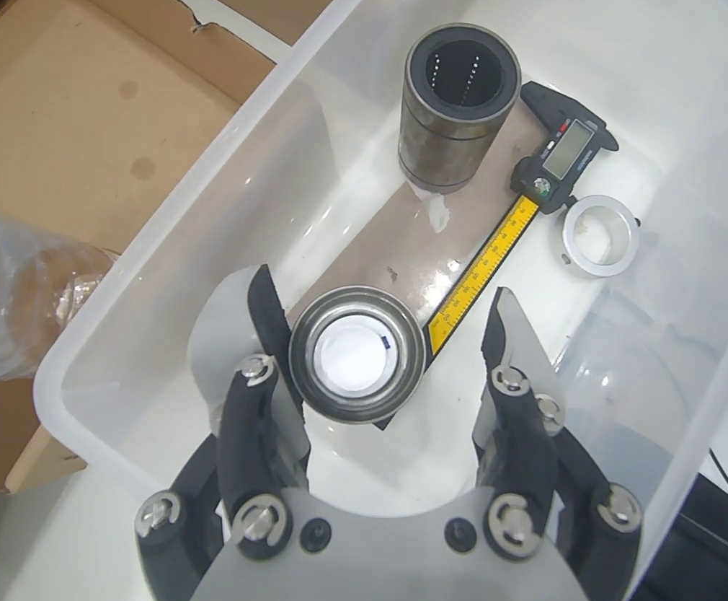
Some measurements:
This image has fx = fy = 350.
When the upright dark cylindrical bushing @ (456, 111) and the digital caliper @ (561, 155) are compared by distance to the camera, the closer is the upright dark cylindrical bushing.
From where the picture was taken, the surface at (234, 170) is about 0.120 metres away.
From the viewpoint of this photo, the surface at (120, 141) is 0.220 metres away.
Between the surface at (364, 19) and the surface at (120, 22), the one more in the foreground is the surface at (364, 19).
The straight-line distance between the digital caliper @ (561, 155) and the upright dark cylindrical bushing @ (456, 111) is 0.096 metres.
